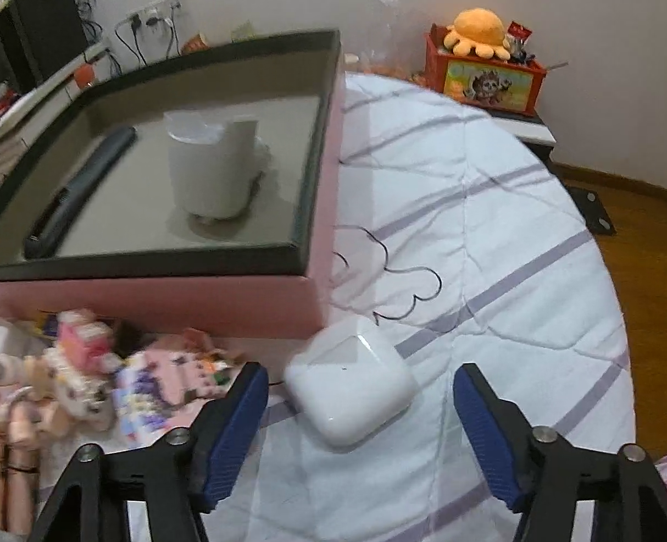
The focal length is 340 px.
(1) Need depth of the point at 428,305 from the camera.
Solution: about 0.145 m
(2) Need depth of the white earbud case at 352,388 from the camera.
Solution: about 0.112 m
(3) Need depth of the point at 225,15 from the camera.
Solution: about 0.829 m
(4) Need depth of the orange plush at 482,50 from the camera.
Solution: about 0.689 m
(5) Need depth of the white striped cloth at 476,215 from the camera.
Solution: about 0.173 m
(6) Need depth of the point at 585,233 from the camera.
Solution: about 0.165 m
